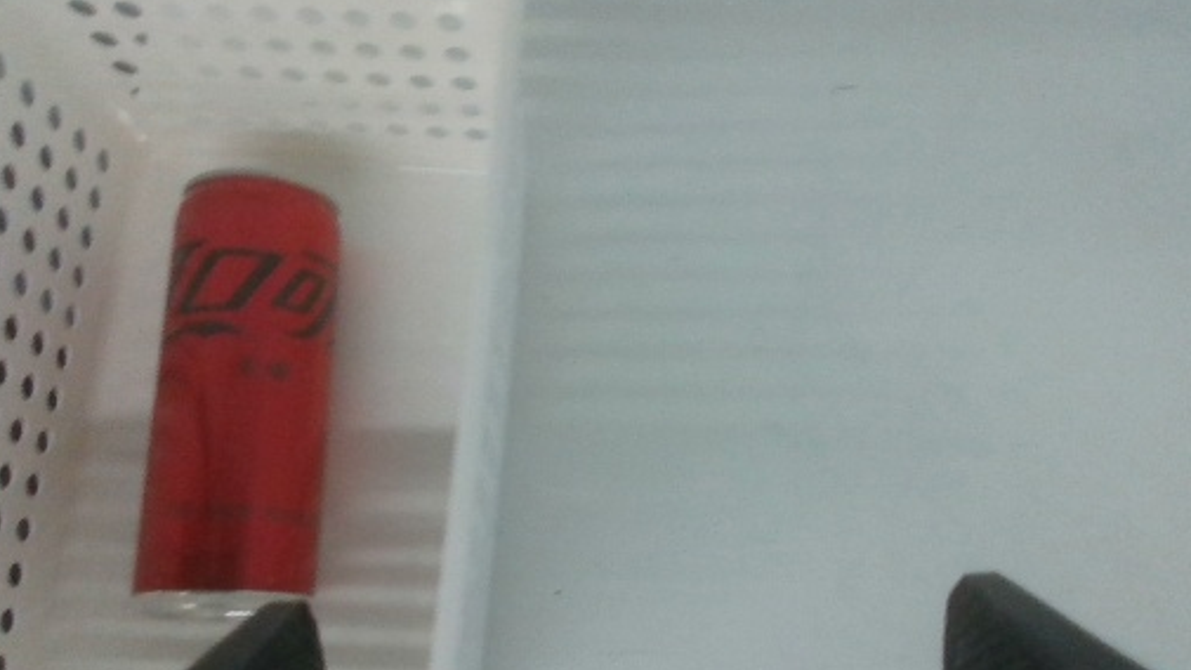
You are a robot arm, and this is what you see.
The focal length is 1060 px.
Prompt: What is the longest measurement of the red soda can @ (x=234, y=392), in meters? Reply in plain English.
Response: In real life, the red soda can @ (x=234, y=392) is about 0.131 m long.

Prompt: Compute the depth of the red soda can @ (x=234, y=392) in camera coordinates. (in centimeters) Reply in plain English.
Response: The distance between the lens and the red soda can @ (x=234, y=392) is 33.3 cm.

